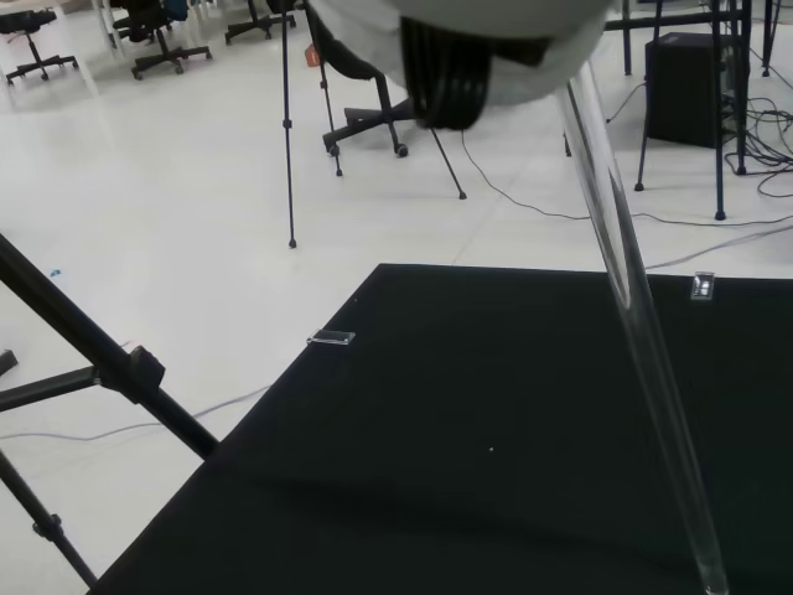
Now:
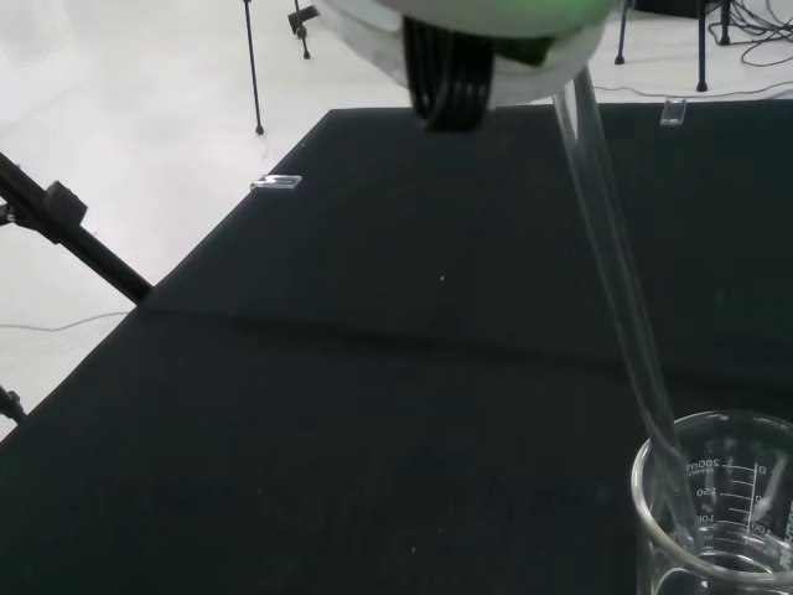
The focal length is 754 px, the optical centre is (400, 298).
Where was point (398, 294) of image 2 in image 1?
[451, 463]
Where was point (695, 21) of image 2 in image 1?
[712, 151]
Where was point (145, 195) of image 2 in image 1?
[180, 305]
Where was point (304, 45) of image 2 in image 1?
[337, 162]
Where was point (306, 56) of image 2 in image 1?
[339, 173]
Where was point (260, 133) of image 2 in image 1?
[293, 246]
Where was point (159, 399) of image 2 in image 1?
[228, 564]
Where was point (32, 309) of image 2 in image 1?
[66, 417]
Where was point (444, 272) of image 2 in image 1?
[494, 441]
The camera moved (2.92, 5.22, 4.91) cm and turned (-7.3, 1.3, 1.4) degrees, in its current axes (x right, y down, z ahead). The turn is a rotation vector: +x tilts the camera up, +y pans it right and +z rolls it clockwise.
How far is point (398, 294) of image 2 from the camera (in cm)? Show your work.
Match in image 1: (451, 463)
Lens distortion: small
With the camera's turn undone = (451, 463) rotated by (7.3, -1.3, -1.4) degrees = (436, 363)
Disparity in y = 363 - 294 = 69 px
Pixels from centre = 363 - 298 = 65 px
Depth = (focal length · move down - pixels from centre · move ahead) / disparity = (754 · 5.22 - 65 · 4.91) / 69 = (3935.88 - 319.15) / 69 = 3616.73 / 69 = 52.4 cm
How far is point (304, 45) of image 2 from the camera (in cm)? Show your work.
Match in image 1: (337, 162)
Lens distortion: small
With the camera's turn undone = (337, 162) rotated by (7.3, -1.3, -1.4) degrees = (313, 61)
Disparity in y = 61 - 45 = 16 px
Pixels from centre = 61 - 298 = -237 px
Depth = (focal length · move down - pixels from centre · move ahead) / disparity = (754 · 5.22 - (-237) · 4.91) / 16 = (3935.88 - (-1163.67)) / 16 = 5099.55 / 16 = 318.7 cm
